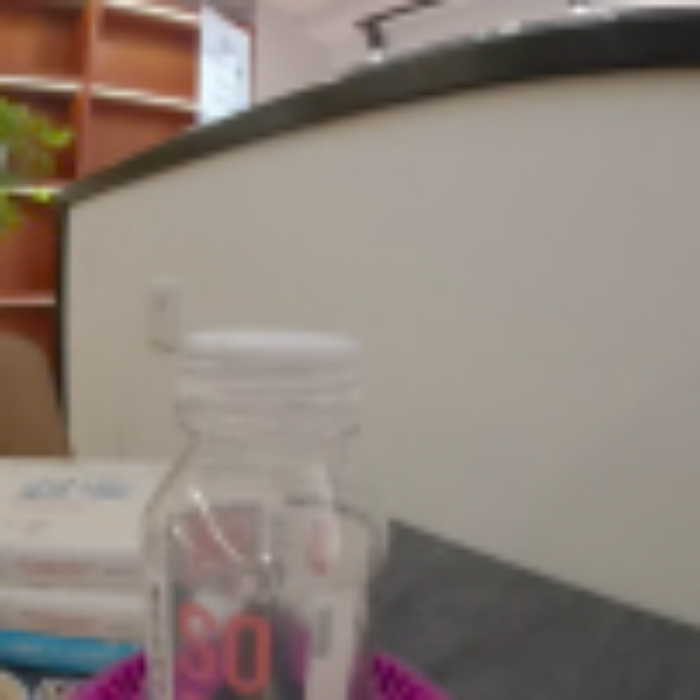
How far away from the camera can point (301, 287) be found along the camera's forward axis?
64.0 cm

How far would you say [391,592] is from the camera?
0.408 m

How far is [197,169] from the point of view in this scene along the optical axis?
2.537ft

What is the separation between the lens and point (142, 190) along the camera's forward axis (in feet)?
2.917

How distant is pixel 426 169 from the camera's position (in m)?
0.519

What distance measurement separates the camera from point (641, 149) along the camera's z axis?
380mm

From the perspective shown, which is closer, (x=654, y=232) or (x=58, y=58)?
(x=654, y=232)

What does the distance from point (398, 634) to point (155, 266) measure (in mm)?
672

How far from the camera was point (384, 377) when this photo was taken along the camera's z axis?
56.3 centimetres

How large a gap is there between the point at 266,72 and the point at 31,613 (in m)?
2.762

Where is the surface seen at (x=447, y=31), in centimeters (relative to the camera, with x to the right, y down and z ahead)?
(47.1, -139.8, 237.3)

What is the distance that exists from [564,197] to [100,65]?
2.467m

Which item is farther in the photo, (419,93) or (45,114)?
(45,114)

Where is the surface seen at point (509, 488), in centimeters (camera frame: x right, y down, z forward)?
(13.1, 10.8, 46.9)

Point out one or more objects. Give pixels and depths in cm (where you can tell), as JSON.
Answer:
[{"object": "dark grey table", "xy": [654, 675], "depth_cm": 29.3}, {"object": "clear plastic bottle", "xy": [259, 627]}]

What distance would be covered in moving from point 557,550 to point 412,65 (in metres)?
0.422

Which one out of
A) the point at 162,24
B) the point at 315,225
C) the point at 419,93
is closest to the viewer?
the point at 419,93

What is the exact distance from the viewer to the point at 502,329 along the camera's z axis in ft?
1.551
